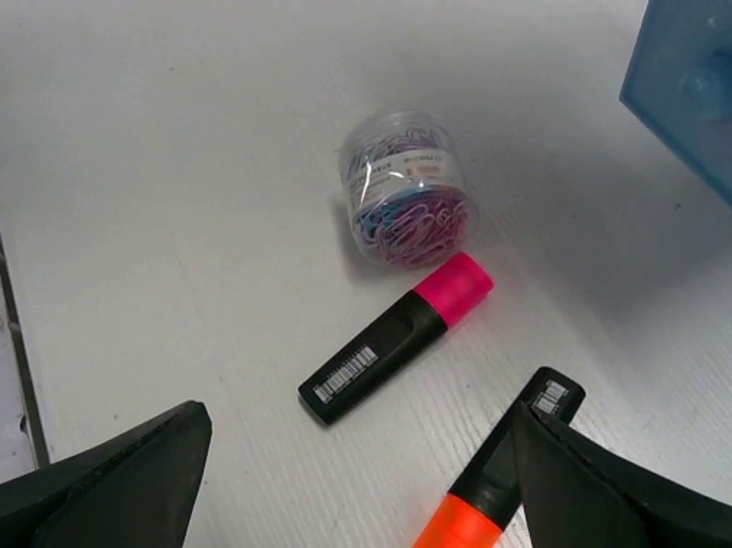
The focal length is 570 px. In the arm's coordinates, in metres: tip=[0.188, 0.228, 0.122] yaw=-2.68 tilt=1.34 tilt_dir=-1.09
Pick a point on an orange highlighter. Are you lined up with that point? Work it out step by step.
Orange highlighter: at (471, 519)
Going straight down, the gripper lands at: (393, 500)
Error right in the image ≈ 0.032 m
Error up in the image ≈ -0.012 m
Image right, in the arm's axes = (cos(yaw), sin(yaw)) = (cos(-2.68), sin(-2.68)) = (-0.895, -0.445)
Image up, in the arm's axes = (-sin(yaw), cos(yaw)) = (0.445, -0.895)
Move = error right * image right + error up * image up = 0.032 * (-0.895, -0.445) + (-0.012) * (0.445, -0.895) = (-0.034, -0.003) m
Goal = tip + move = (0.188, 0.228) + (-0.034, -0.003) = (0.154, 0.225) m
Distance to move = sqrt((-0.034)^2 + (-0.003)^2) = 0.034 m
Lined up (within 0.02 m)? 0.034 >= 0.02, so no
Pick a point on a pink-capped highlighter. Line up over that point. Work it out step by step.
Pink-capped highlighter: at (416, 320)
Going straight down, the gripper lands at: (393, 500)
Error right in the image ≈ 0.013 m
Error up in the image ≈ 0.080 m
Image right, in the arm's axes = (cos(yaw), sin(yaw)) = (cos(-2.68), sin(-2.68)) = (-0.895, -0.445)
Image up, in the arm's axes = (-sin(yaw), cos(yaw)) = (0.445, -0.895)
Move = error right * image right + error up * image up = 0.013 * (-0.895, -0.445) + 0.080 * (0.445, -0.895) = (0.024, -0.077) m
Goal = tip + move = (0.188, 0.228) + (0.024, -0.077) = (0.212, 0.151) m
Distance to move = sqrt(0.024^2 + (-0.077)^2) = 0.081 m
Lined up before the move (within 0.02 m)? 0.081 >= 0.02, so no
